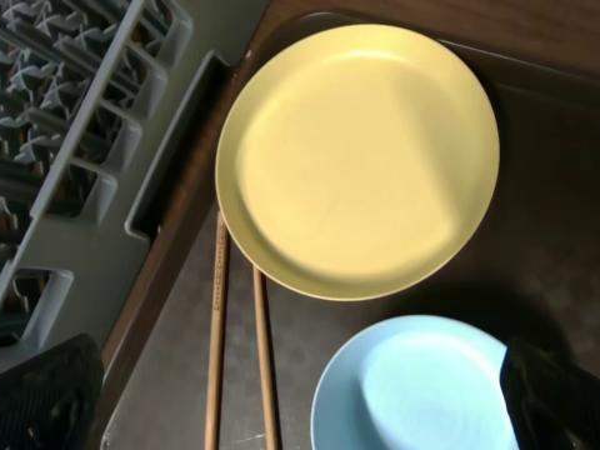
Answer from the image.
**Question:** How far are the gripper fingertips from the dark brown serving tray located at column 570, row 274?
**Answer:** Distance is 0.21m.

